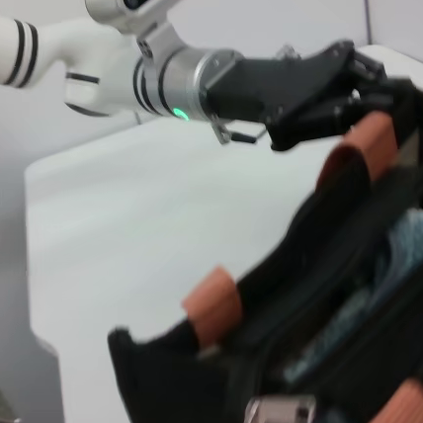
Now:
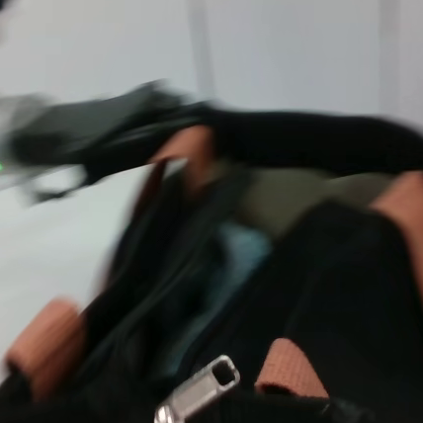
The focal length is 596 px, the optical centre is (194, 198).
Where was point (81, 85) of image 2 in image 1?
[263, 6]
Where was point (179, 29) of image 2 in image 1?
out of view
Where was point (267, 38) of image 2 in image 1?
out of view
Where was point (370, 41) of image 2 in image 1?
out of view
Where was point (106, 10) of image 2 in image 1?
out of view
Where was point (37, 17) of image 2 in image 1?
out of view
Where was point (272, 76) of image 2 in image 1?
out of view
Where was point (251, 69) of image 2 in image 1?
out of view
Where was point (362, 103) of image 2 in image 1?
out of view
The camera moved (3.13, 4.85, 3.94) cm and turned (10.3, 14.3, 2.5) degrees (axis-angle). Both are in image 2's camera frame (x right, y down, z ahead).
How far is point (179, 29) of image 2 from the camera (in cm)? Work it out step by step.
In image 1: out of view, so can't triangulate
Estimated depth ≈ 94.2 cm
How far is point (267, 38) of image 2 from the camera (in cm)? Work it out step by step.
In image 1: out of view, so can't triangulate
Estimated depth ≈ 75.9 cm
